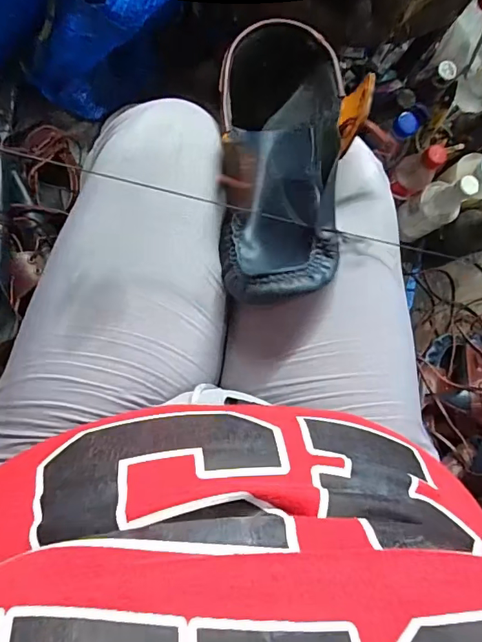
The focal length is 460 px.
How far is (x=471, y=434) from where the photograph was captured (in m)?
0.640

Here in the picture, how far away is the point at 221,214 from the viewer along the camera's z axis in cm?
34.6

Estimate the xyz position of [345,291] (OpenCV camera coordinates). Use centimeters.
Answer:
(7.6, -2.1, 33.0)

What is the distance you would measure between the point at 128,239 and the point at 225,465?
171 mm

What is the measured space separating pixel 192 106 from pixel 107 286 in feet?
0.516

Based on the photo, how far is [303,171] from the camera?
321 mm

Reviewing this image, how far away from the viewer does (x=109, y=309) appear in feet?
0.993

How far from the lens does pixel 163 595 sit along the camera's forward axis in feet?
0.434

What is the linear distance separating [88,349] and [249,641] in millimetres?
213

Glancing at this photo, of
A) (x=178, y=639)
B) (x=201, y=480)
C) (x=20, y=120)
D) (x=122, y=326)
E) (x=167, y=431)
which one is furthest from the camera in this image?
(x=20, y=120)

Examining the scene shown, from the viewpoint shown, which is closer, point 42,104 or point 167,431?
point 167,431

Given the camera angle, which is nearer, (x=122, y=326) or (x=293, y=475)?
(x=293, y=475)

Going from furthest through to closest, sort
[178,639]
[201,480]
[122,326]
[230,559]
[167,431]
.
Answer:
[122,326] → [167,431] → [201,480] → [230,559] → [178,639]

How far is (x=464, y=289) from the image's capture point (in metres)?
0.828

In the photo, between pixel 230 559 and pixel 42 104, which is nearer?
pixel 230 559

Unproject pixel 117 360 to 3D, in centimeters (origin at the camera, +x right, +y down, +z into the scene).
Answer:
(-8.1, 2.6, 30.0)

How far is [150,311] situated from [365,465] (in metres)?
0.169

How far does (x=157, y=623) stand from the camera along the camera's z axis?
0.125 m

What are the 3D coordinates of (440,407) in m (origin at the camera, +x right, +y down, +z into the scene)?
(0.288, 0.124, 0.661)

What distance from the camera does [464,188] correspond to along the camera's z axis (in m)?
0.646

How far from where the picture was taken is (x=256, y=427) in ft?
0.739

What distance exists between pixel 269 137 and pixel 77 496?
28.3 centimetres

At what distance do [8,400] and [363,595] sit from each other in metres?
0.261
